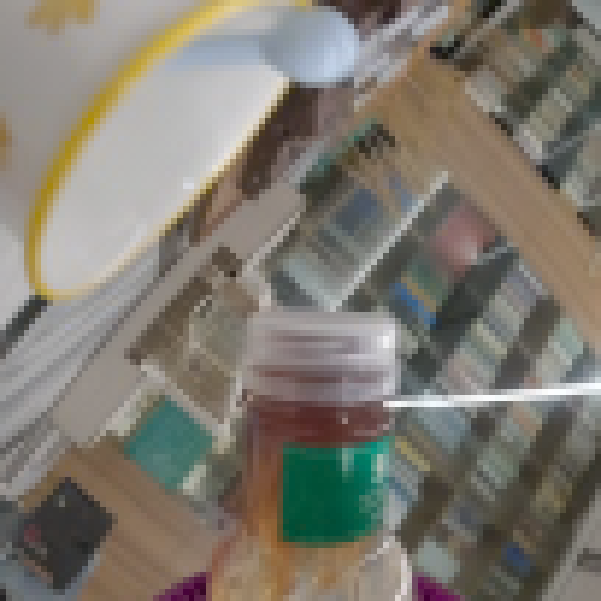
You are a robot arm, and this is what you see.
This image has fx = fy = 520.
Query: Find the white mug and give the pixel. Write "N/A" for anything that's not in the picture.
Result: (50, 26)
Query: Distance from camera: which is greater, the surface at (38, 55) or the surface at (539, 321)?
Result: the surface at (539, 321)
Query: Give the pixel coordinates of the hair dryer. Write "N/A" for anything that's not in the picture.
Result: N/A
